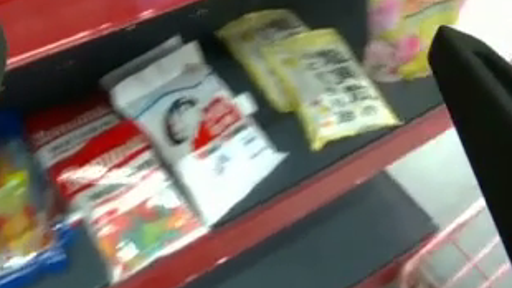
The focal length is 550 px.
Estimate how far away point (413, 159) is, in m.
1.186
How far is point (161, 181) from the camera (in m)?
0.649
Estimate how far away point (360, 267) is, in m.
0.979
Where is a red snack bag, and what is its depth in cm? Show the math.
Position in the image: (113, 182)
Edges: (90, 141), (160, 255)
Size in the image = √((160 - 90)² + (255 - 141)²) = 134 px
Real size ≈ 16.0 cm
Distance = focal length × real size / size in the image = 550 × 16.0 / 134 = 65.7 cm
